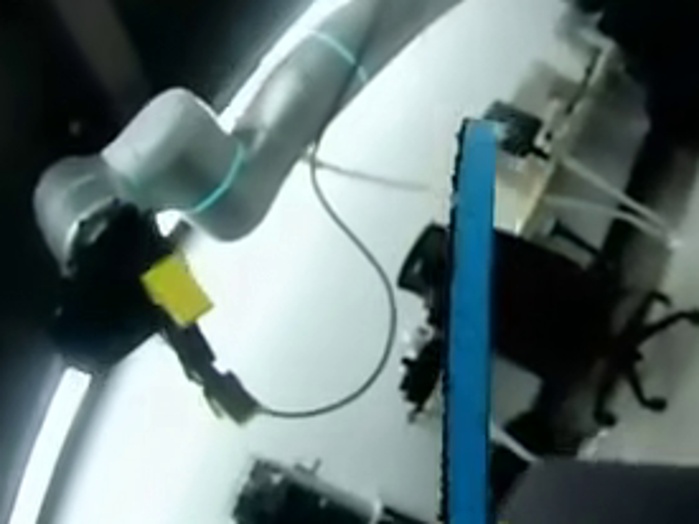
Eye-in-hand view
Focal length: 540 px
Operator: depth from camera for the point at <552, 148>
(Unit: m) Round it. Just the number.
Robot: 2.9
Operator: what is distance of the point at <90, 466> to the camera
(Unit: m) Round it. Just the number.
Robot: 2.9
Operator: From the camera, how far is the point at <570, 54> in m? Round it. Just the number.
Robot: 3.5
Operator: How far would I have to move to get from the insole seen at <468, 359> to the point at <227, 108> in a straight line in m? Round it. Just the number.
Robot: 3.1
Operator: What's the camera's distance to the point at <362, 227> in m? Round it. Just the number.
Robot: 3.1
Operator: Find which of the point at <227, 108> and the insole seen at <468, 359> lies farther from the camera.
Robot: point at <227, 108>
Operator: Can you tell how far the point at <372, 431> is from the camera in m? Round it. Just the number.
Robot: 2.8
